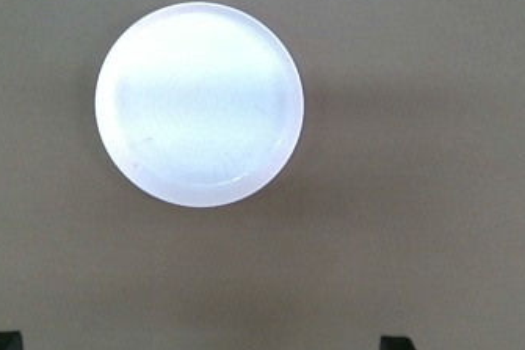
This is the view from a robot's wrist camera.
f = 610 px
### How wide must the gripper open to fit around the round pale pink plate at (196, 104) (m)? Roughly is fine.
About 0.19 m.

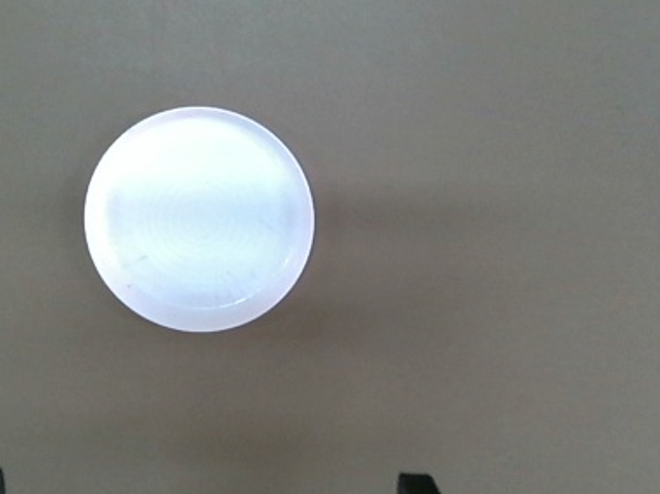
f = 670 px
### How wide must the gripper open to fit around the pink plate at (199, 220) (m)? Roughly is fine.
About 0.19 m.

